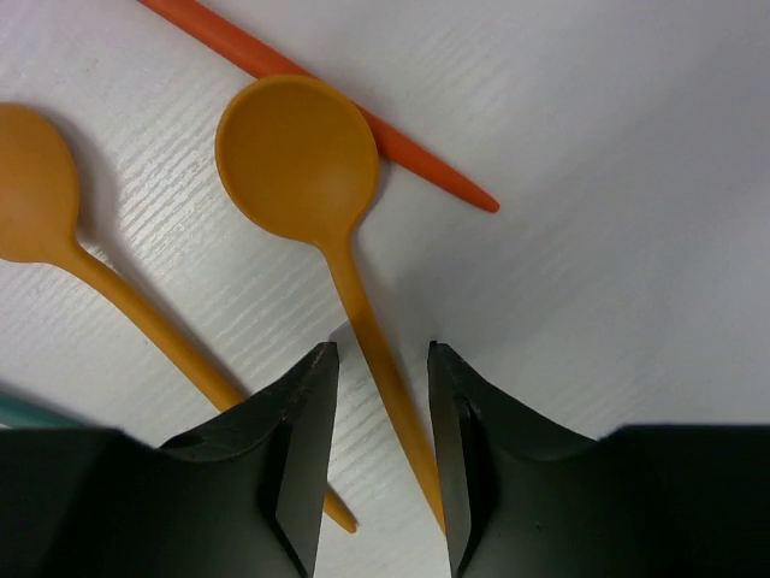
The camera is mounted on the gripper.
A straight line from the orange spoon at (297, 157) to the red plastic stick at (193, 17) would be 0.042 m long.
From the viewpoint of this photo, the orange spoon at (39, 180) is 0.127 m away.
